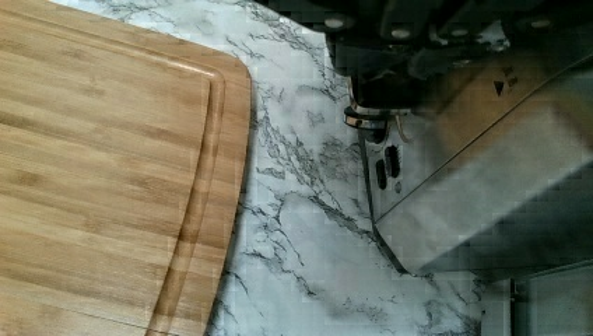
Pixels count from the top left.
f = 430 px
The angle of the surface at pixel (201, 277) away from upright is 89 deg.
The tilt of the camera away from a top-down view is 27 deg.
